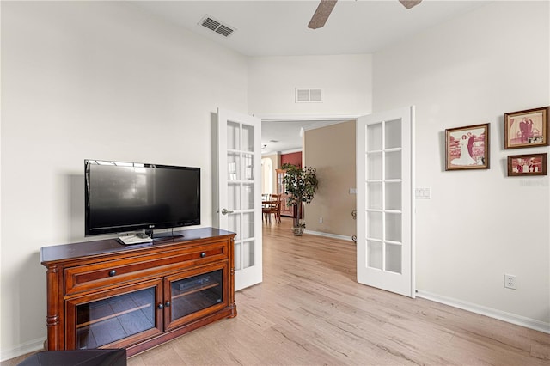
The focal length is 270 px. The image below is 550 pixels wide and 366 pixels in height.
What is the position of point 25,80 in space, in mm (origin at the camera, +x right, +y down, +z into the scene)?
(-1801, -741, 1922)

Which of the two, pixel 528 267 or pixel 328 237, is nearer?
pixel 528 267

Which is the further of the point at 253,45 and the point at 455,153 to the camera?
the point at 253,45

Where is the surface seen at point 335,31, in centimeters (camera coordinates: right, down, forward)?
(65, -163, 287)

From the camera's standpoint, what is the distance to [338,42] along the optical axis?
10.2 feet

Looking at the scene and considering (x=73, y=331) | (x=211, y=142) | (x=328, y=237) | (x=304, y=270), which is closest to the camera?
(x=73, y=331)

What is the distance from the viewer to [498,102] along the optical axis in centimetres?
240

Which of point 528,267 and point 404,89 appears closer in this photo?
point 528,267

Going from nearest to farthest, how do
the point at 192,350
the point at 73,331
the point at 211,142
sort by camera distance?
the point at 73,331, the point at 192,350, the point at 211,142

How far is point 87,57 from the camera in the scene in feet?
7.16

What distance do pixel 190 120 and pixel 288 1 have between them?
4.86 feet

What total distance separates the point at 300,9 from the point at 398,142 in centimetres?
171

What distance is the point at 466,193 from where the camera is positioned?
2.60 m

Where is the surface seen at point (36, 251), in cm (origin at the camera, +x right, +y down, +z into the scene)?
(-175, 50, 195)

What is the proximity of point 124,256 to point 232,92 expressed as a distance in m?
2.23

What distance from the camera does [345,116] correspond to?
3.37 metres

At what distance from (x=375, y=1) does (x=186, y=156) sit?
2.32 m

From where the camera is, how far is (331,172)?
638 cm

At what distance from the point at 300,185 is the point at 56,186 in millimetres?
4991

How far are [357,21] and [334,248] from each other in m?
3.77

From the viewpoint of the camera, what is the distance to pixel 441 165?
278 centimetres

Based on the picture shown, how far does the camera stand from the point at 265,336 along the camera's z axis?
213cm

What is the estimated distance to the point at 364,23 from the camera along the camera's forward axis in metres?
2.73
